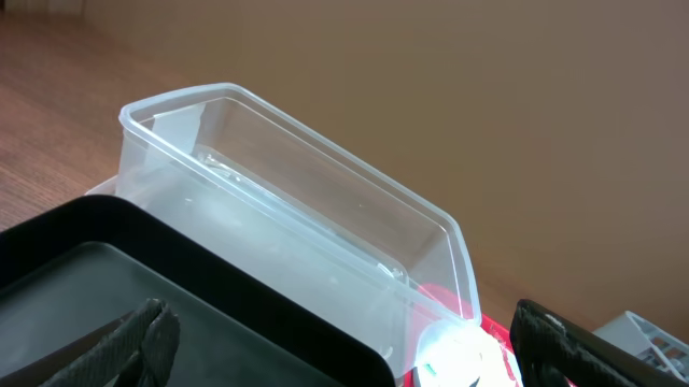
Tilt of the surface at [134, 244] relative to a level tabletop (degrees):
80
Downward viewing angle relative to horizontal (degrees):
26
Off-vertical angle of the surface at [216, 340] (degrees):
88
